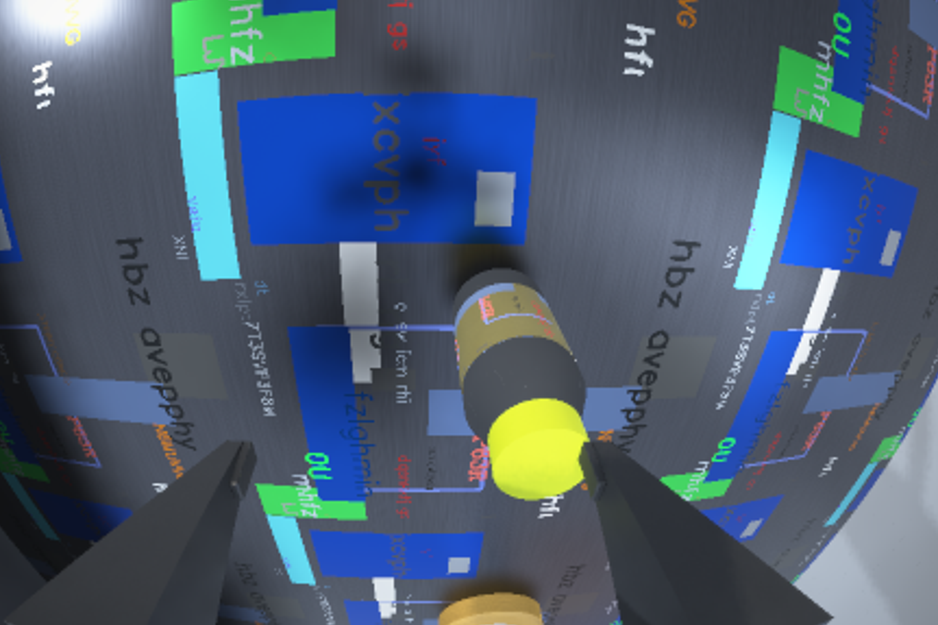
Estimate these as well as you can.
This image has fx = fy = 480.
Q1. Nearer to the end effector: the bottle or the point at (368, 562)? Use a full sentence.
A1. For the point at (368, 562) versus the bottle, the item nearer the tool tip is the bottle.

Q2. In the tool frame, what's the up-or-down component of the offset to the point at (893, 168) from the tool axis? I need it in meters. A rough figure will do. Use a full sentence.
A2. Aligning the fingers with the point at (893, 168), as seen in the wrist camera, takes a vertical move of 0.07 m up.

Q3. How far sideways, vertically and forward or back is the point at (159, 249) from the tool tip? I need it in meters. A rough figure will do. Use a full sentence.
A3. To land the fingertips on the point at (159, 249), translate the gripper 0.12 m to the left, 0.01 m up and 0.11 m forward.

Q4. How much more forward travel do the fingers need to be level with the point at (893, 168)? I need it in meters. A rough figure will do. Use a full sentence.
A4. Moving straight along its axis, the tool tip reaches the level of the point at (893, 168) after 0.11 m.

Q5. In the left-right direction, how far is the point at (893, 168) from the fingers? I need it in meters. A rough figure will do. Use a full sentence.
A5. The lateral move that lines the hand up with the point at (893, 168) is 0.27 m to the right.

